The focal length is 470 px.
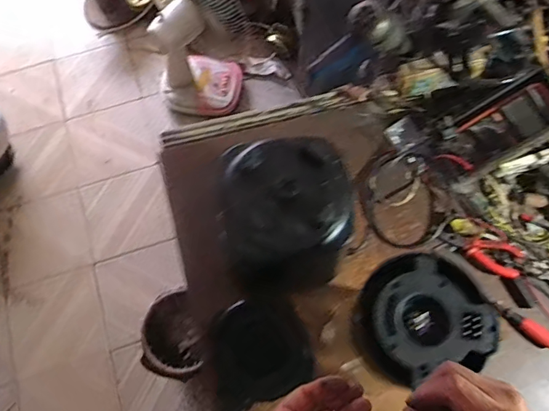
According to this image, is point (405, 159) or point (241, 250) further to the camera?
point (405, 159)

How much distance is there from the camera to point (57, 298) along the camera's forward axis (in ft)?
5.007

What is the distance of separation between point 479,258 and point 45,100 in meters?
1.623

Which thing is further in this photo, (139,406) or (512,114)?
(139,406)

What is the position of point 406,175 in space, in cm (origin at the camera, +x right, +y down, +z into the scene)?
(23.3, -5.4, 83.7)

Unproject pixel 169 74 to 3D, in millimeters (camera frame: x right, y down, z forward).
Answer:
(-379, -472, 1711)

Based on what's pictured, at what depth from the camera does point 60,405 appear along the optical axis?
4.652 ft

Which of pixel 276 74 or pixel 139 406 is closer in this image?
pixel 139 406

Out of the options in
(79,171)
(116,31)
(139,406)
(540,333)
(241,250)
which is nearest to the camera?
(241,250)

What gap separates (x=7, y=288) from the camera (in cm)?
152.6

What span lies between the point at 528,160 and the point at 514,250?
16.8 centimetres

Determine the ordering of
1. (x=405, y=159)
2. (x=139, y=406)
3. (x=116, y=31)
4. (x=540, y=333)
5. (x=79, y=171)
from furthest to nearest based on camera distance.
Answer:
(x=116, y=31) → (x=79, y=171) → (x=139, y=406) → (x=405, y=159) → (x=540, y=333)

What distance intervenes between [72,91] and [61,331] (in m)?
0.891

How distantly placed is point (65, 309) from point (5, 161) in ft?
1.928

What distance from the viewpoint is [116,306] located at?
5.004ft

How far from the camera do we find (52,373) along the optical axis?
4.730 ft

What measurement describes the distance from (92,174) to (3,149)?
12.69 inches

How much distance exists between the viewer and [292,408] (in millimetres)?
449

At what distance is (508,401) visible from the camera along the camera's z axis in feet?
1.187

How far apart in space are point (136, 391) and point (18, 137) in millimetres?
984

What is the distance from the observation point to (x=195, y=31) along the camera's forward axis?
145.7 cm

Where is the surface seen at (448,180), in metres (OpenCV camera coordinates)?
(0.298, -0.043, 0.813)

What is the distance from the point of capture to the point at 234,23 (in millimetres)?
1490
